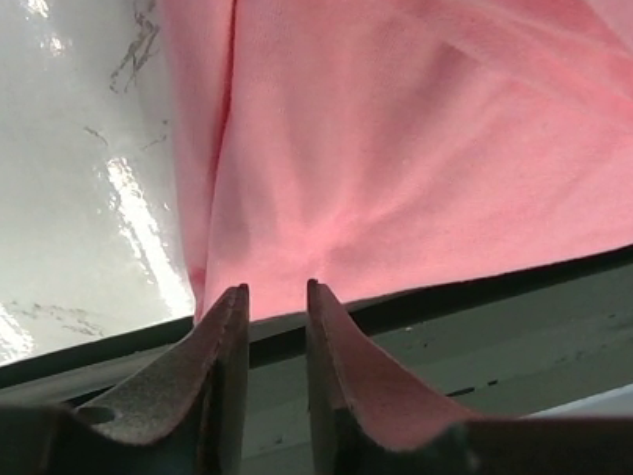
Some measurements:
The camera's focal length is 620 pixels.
<question>From this vantage point, how far off is the surface at column 104, row 309?
(a) 190 mm
(b) 92 mm</question>
<answer>(a) 190 mm</answer>
<question>how far away is the surface at column 68, row 207 from the camera in this shot
(a) 157 mm
(b) 314 mm
(c) 1255 mm
(d) 627 mm</question>
<answer>(a) 157 mm</answer>
<question>Could you estimate how far the surface at column 196, row 105 is from the camera?
(a) 136 mm
(b) 68 mm</question>
<answer>(a) 136 mm</answer>
<question>Now determine: the surface at column 365, row 342 or the surface at column 574, row 54, which is farther from the camera?
(a) the surface at column 365, row 342
(b) the surface at column 574, row 54</question>
<answer>(b) the surface at column 574, row 54</answer>
